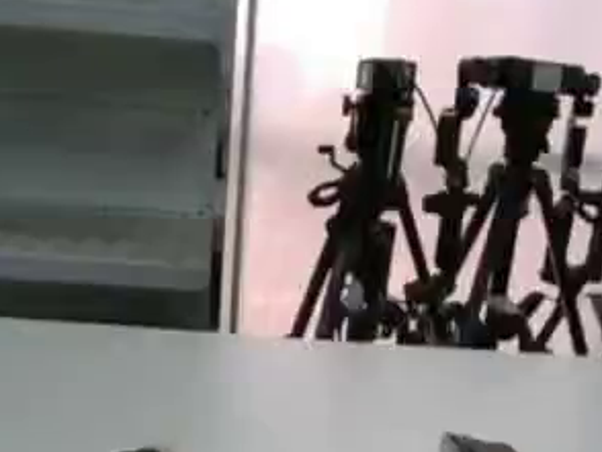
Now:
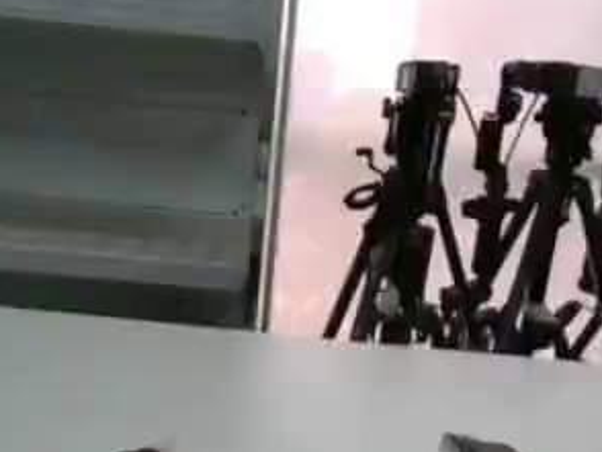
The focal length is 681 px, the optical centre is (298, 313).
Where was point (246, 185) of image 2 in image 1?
[207, 184]
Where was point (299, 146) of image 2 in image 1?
[261, 144]
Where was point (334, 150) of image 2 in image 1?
[296, 148]
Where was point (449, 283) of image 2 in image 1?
[413, 278]
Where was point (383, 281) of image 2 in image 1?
[348, 277]
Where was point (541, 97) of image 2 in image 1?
[498, 92]
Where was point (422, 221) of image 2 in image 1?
[384, 217]
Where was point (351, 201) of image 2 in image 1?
[315, 198]
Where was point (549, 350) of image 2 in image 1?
[513, 342]
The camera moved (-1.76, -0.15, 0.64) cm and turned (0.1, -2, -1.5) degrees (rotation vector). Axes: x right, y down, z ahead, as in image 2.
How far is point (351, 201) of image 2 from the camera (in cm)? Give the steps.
Same point in image 1: (315, 198)
Lens distortion: small
Without the rotation = (315, 198) rotated by (-0.1, 2, 1.5) degrees = (342, 200)
Shift in x = 342 - 351 = -9 px, too small to triangulate
Depth by eye: about 132.0 cm
